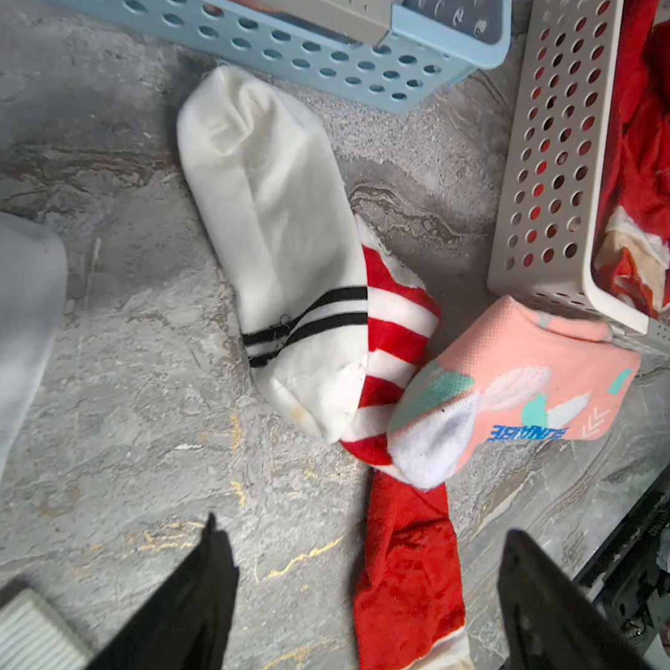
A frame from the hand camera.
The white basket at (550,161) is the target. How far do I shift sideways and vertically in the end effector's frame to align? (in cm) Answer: right by 11.4 cm / up by 5.4 cm
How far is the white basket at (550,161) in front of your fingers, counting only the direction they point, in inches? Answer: 8.5 in
